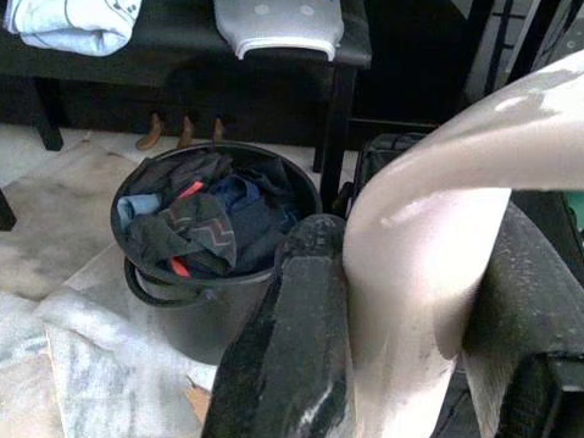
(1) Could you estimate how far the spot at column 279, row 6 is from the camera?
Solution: The depth is 0.634 metres.
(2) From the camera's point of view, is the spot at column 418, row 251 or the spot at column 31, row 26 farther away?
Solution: The spot at column 31, row 26 is further away.
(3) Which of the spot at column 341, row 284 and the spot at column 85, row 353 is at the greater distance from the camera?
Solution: That would be the spot at column 85, row 353.
